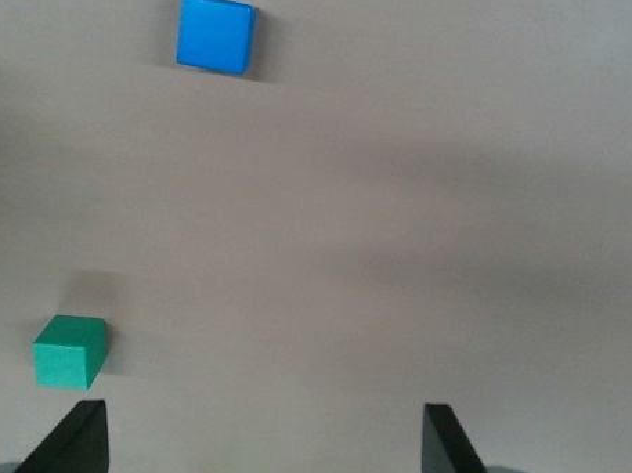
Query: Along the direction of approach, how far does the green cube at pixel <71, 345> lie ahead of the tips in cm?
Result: Something like 32.0cm.
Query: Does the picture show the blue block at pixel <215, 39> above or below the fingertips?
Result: The blue block at pixel <215, 39> appears above the fingertips in the picture.
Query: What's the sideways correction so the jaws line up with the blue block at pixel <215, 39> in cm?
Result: About 5.3cm to the left, I think.
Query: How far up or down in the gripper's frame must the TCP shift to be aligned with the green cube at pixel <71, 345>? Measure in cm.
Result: Move the gripper 9.1cm down.
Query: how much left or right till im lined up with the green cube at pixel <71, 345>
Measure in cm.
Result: My estimate is 20.3cm to the left.
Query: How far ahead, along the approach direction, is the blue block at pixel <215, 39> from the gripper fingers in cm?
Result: Looks like 24.7cm.
